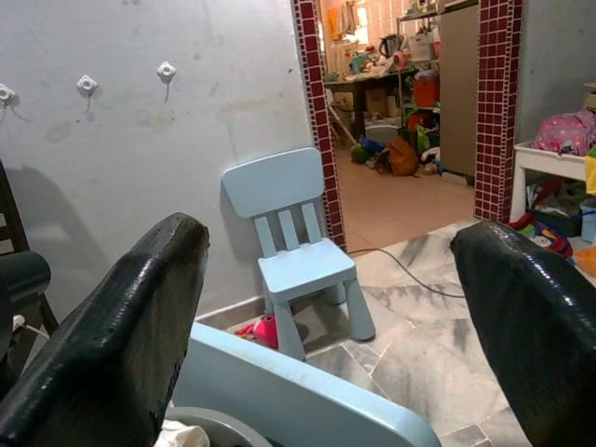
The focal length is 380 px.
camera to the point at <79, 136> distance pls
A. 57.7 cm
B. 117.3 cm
B
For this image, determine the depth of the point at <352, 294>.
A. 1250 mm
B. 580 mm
A
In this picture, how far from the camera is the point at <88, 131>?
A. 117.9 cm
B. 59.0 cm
A
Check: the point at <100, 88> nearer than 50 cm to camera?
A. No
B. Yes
A
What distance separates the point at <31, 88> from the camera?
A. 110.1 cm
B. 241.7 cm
A
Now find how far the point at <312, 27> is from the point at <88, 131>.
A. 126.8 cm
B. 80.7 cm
B
